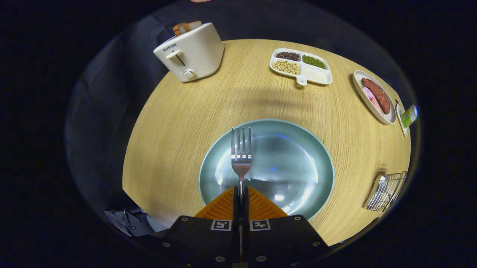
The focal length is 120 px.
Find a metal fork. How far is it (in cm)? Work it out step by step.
Location: (240, 158)
Opposite edges: (231, 164), (250, 163)
Span in pixels = √((250 - 231)² + (164 - 163)²) = 19 px
True span ≈ 2.5 cm
Depth = focal length · true span / span in pixels = 120 · 2.5 / 19 = 15.8 cm
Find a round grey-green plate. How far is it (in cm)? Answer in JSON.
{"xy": [290, 174], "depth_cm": 18.0}
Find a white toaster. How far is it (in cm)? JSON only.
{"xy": [189, 53], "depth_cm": 18.8}
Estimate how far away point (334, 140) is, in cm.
18.4
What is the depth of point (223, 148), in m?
0.199
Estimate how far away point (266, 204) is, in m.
0.097
